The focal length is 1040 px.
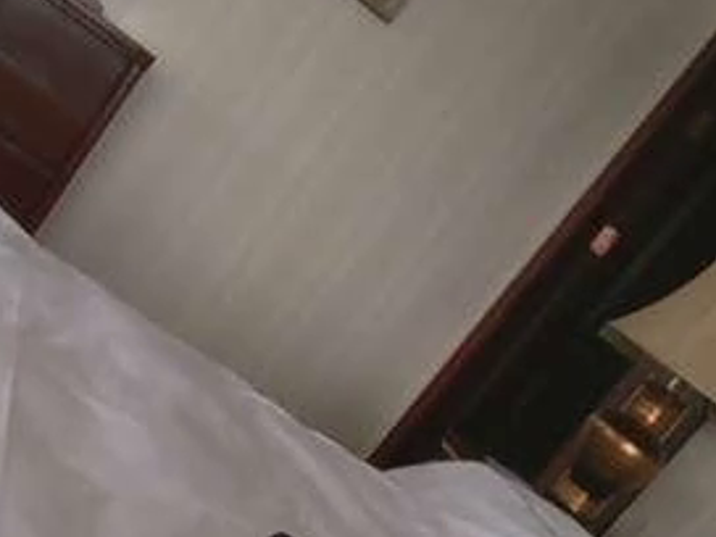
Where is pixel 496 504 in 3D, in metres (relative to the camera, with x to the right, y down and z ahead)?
(0.221, 0.383, 1.684)

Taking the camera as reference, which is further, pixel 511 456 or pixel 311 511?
pixel 511 456

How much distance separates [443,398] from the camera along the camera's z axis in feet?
12.30

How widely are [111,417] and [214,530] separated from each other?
6.22 inches

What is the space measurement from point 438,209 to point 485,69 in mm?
480

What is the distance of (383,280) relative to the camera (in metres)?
3.69

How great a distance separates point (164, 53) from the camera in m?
3.25

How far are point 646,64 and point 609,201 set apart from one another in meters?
0.48

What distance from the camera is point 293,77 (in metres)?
3.39

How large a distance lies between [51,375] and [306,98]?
2552 millimetres

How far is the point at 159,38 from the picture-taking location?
10.573 feet

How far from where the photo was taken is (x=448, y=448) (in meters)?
3.77

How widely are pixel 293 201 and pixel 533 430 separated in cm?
117.4

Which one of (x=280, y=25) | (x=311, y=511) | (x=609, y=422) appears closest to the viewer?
(x=311, y=511)

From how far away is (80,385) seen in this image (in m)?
0.98

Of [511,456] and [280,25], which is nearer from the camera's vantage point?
[280,25]

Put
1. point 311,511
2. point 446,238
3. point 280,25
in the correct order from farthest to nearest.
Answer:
point 446,238 → point 280,25 → point 311,511

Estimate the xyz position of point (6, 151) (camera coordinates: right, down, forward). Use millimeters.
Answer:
(-939, -313, 2735)

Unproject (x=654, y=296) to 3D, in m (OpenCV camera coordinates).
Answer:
(1.016, 0.107, 3.752)

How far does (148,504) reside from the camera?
0.85 metres

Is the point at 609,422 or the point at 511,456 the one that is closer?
the point at 609,422

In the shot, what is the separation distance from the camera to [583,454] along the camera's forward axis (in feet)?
8.56

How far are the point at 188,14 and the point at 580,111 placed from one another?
1.38 metres
